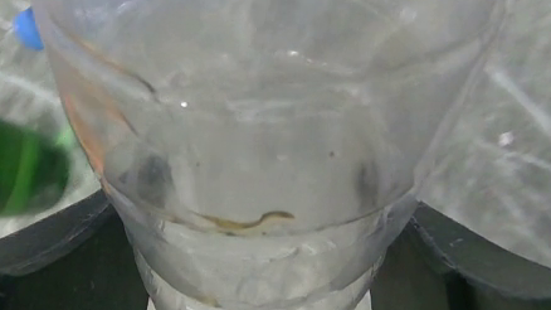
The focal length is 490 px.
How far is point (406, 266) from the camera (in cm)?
9.5
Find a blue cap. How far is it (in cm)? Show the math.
Position in the image: (25, 27)
Endpoints: (21, 13), (32, 49)
Size in the image = sqrt((32 - 21)^2 + (49 - 13)^2) = 38 px
True size ≈ 2.8 cm
Depth = focal length * true size / size in the image = 490 * 2.8 / 38 = 36.1 cm
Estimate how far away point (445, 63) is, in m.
0.337
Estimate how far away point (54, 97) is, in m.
0.386
